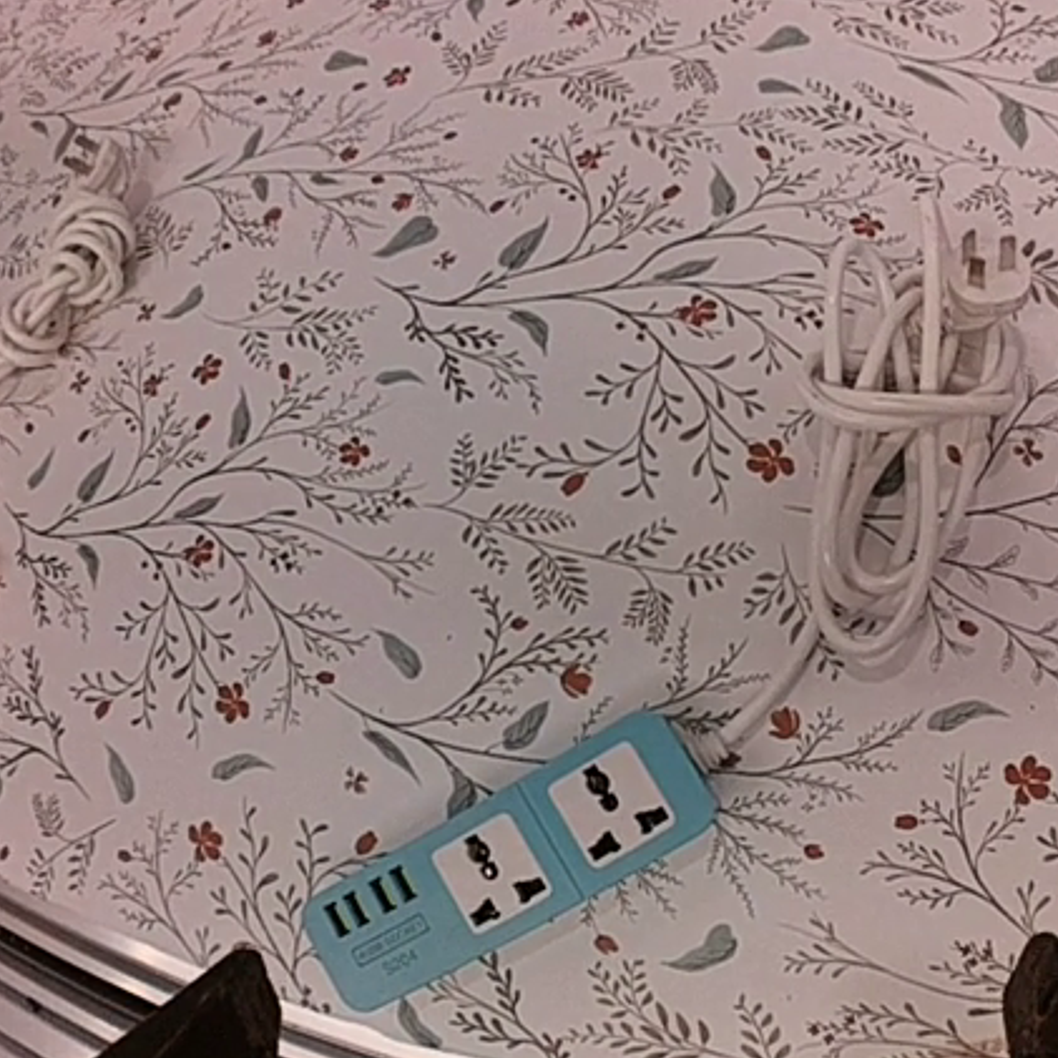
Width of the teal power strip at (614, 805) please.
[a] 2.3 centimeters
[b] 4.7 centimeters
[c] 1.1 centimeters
[b] 4.7 centimeters
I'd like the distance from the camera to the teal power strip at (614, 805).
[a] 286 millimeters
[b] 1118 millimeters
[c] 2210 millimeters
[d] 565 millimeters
[a] 286 millimeters
